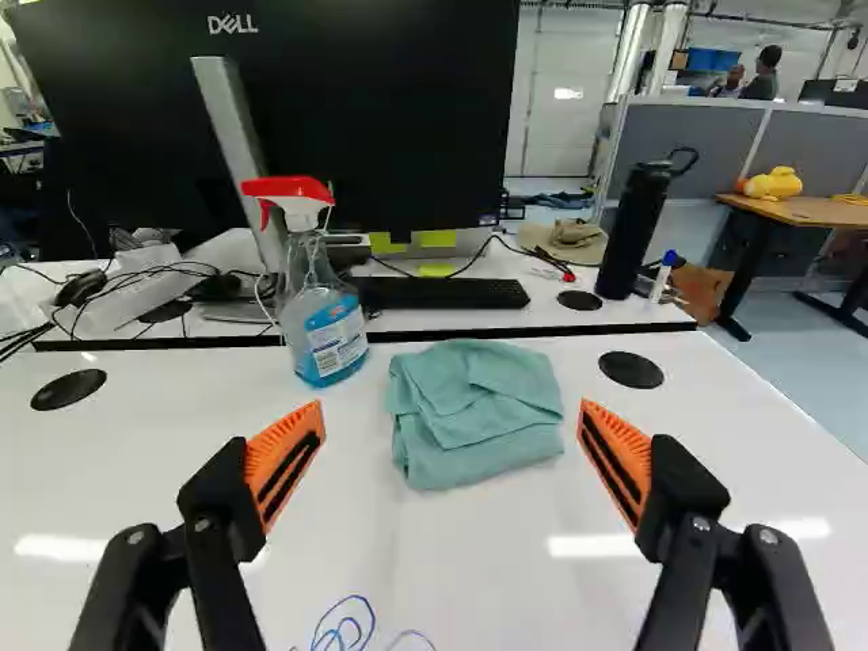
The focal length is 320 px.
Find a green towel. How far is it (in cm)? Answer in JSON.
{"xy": [479, 431], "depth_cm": 38.0}
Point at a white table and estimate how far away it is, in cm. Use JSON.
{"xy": [476, 564], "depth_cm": 27.7}
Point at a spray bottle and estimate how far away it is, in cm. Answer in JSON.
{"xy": [324, 319], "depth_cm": 42.1}
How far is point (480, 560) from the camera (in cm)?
27.9
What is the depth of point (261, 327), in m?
0.58
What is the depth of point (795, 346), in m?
1.80
